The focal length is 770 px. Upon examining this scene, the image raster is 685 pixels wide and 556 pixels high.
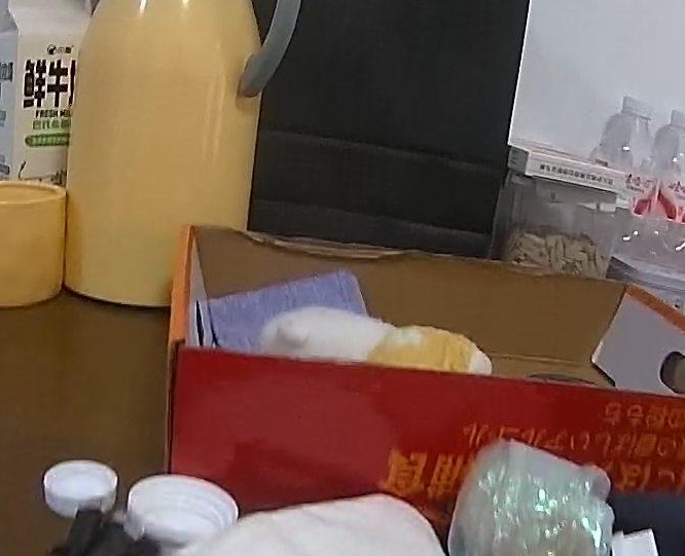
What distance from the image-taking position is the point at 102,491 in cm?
28.0

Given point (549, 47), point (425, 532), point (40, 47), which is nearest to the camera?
point (425, 532)

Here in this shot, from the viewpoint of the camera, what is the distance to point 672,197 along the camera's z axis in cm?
76.4

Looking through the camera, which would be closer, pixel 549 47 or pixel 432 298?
pixel 432 298

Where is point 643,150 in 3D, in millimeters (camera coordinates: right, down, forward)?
(324, -148, 784)

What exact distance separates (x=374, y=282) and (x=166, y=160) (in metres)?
0.164

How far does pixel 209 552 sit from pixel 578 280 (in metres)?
0.383

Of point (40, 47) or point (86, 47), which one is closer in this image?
point (86, 47)

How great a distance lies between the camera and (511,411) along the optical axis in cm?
30.2

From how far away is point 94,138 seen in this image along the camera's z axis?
1.686ft

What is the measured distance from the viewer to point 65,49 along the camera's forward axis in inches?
22.48

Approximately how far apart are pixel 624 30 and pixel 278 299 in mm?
527

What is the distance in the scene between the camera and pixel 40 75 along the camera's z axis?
0.567 m

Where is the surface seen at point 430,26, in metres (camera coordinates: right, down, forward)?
(0.078, -0.223, 0.650)

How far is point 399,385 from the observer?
29.1 centimetres

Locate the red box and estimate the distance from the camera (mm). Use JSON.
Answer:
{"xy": [452, 416], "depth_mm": 298}

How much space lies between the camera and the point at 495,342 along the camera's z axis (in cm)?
54.6

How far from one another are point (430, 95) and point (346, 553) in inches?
19.26
